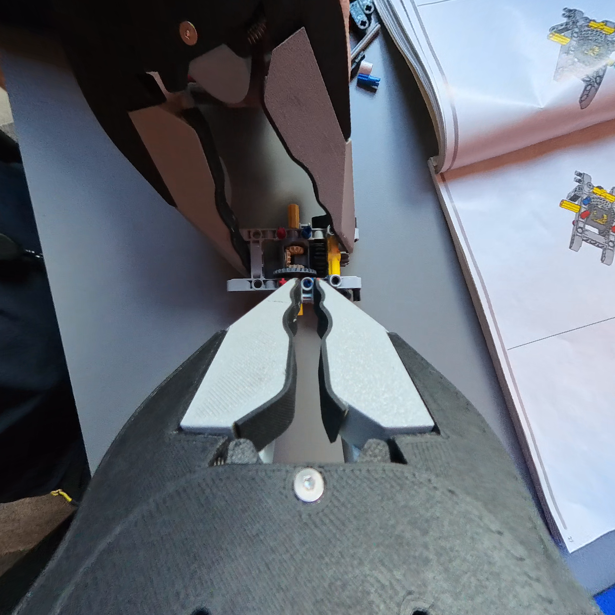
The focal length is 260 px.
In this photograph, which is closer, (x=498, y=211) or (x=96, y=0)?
(x=96, y=0)

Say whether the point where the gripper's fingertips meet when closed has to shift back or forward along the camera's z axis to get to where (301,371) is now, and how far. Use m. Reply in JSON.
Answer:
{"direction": "forward", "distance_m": 0.029}

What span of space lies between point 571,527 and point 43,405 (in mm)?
412

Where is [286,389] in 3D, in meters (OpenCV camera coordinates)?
(-0.006, 0.023, 0.073)

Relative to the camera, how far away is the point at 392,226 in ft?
0.595

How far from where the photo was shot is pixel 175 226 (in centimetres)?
18.6

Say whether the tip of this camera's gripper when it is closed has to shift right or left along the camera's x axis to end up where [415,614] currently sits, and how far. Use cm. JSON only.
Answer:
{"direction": "right", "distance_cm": 1.6}

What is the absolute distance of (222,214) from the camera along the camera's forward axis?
13.6 centimetres

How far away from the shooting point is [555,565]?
0.143 feet

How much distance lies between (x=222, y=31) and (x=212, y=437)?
0.429ft

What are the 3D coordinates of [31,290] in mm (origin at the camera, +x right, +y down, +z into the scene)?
(-225, -14, 210)

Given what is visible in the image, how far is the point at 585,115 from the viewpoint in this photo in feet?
0.508

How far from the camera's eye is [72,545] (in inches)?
1.77

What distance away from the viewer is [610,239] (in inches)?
6.73

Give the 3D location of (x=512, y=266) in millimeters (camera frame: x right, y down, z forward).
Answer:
(138, -28, 173)

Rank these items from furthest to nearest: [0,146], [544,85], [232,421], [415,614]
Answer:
1. [0,146]
2. [544,85]
3. [232,421]
4. [415,614]

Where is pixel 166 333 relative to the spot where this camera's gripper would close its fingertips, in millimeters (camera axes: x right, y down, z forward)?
(-101, 33, 33)

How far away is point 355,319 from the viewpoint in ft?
0.336

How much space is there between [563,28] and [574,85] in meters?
0.041

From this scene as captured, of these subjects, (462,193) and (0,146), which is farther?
(0,146)

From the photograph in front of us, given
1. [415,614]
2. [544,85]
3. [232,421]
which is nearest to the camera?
[415,614]

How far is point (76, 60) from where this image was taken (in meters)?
0.095

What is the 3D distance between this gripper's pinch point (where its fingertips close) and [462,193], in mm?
126

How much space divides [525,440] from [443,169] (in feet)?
0.614

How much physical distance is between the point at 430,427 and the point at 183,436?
0.061 meters

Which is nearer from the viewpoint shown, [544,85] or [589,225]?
[544,85]

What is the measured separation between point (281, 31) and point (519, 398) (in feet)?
0.764
